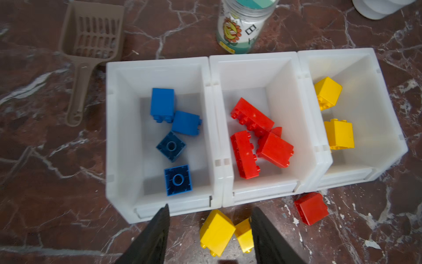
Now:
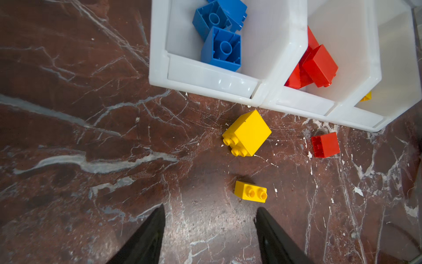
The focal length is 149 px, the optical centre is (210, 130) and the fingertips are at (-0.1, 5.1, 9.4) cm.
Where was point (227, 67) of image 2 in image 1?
[181, 196]
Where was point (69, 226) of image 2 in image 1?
out of view
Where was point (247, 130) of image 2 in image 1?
[211, 236]
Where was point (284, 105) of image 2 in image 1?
[244, 199]
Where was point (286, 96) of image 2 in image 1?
[241, 195]
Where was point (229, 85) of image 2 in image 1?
[189, 205]
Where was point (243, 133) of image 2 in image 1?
[208, 240]
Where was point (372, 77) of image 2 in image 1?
[321, 162]
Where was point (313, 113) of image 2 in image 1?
[279, 194]
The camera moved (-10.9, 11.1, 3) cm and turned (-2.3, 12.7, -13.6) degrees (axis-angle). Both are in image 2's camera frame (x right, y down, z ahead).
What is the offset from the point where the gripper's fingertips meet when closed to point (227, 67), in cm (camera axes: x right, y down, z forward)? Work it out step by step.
Match in image 1: (181, 196)
Lens distortion: small, but non-square pixels can throw off triangulation
Depth ≈ 15.0 cm
Right of the camera ≈ 1.7 cm
Down from the camera ≈ -6.0 cm
From the fingertips = (right, down, depth) - fingertips = (1.7, -6.0, 15.0) - (-0.1, 5.1, 9.4) = (1.8, -11.1, 5.6) cm
Between the fingers? no
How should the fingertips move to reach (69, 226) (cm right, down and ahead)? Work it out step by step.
Match in image 1: out of view, so can't triangulate
Depth ≈ 12.6 cm
Right of the camera ≈ -12.0 cm
Down from the camera ≈ 7.6 cm
From the fingertips = (right, down, depth) - fingertips = (-12.0, 7.6, 12.6) - (-0.1, 5.1, 9.4) = (-11.9, 2.5, 3.2) cm
Between the fingers? no
